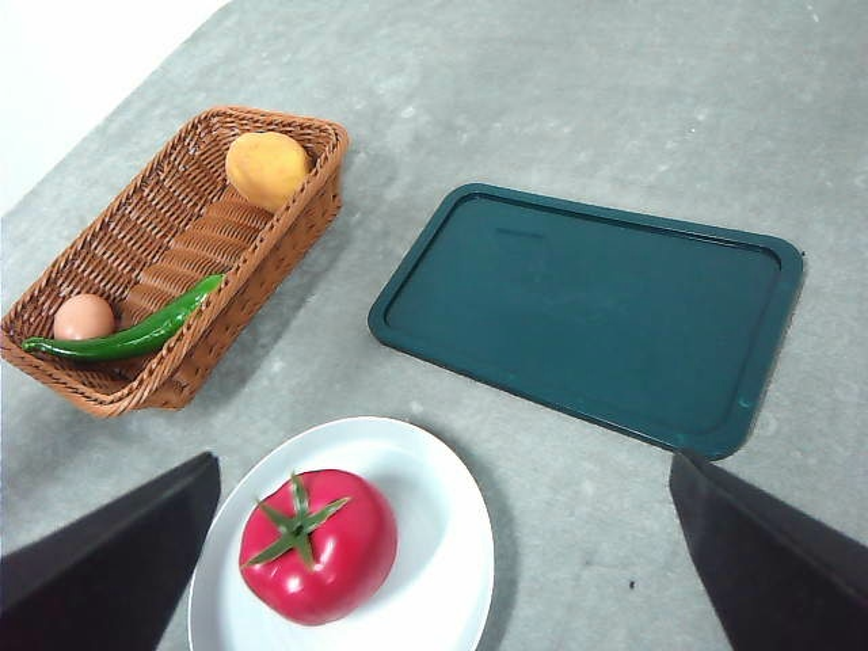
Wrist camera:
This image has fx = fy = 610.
one word, left or right: which side of the green chili pepper is the white plate at <431, 602> on in the picture? Return JSON.
Answer:
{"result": "right"}
From the camera's view, compared with the tray at <640, 324>, is the tomato at <320, 539> right or left? Return JSON.
Answer:
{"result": "left"}
Imagine the robot picked up the tomato at <320, 539> and placed it at the green chili pepper. Would it have moved the object closer to the camera or farther from the camera? Return JSON.
Answer:
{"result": "farther"}
What vertical direction in the picture is the green chili pepper from the white plate at <431, 602>, up or down? Return JSON.
Answer:
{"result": "up"}
Moving the tray at <640, 324> toward the white plate at <431, 602>: up or down, as seen in the picture? Return JSON.
Answer:
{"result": "down"}
